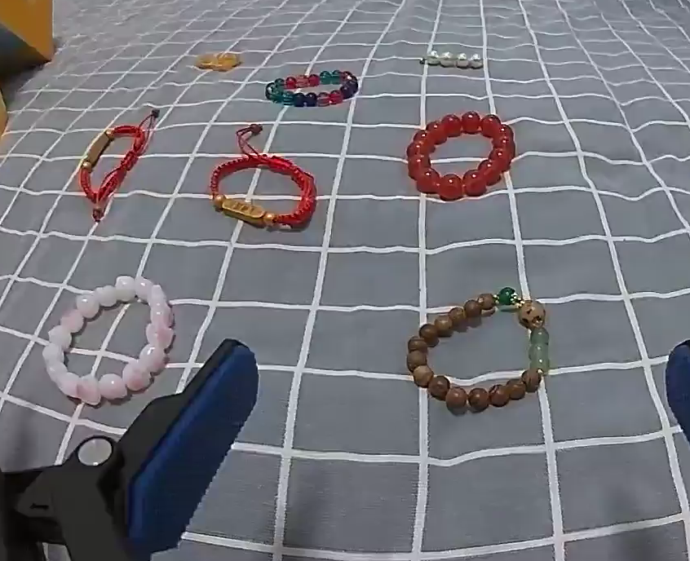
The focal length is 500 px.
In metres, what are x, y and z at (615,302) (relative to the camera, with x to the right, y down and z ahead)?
(0.123, 0.013, 0.208)

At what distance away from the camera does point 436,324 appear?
0.21 meters

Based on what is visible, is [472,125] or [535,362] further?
[472,125]

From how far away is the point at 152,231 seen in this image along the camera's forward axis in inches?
10.77

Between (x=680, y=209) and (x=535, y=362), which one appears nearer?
(x=535, y=362)

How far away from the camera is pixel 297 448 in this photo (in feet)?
0.59

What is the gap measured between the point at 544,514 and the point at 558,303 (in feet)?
0.33

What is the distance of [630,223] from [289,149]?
20.8cm

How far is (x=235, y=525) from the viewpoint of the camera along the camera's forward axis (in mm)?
163

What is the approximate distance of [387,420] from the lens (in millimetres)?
187

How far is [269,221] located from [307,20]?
0.34 m

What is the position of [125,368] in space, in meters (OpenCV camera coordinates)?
(-0.097, 0.040, 0.203)

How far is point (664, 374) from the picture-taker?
179 mm

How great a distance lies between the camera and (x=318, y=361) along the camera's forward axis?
0.21 metres

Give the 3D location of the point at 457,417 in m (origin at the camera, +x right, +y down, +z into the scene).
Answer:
(0.041, 0.053, 0.184)

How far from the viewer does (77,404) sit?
0.20 meters

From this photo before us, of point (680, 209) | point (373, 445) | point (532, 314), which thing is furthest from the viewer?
point (680, 209)

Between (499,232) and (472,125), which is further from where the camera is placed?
(472,125)

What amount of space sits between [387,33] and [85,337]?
1.272 ft

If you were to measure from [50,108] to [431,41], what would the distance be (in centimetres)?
37.5

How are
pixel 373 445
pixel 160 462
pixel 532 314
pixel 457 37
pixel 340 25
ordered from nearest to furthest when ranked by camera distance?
pixel 160 462, pixel 373 445, pixel 532 314, pixel 457 37, pixel 340 25

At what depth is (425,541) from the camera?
15.4 cm

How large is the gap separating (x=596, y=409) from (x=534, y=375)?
0.095 ft
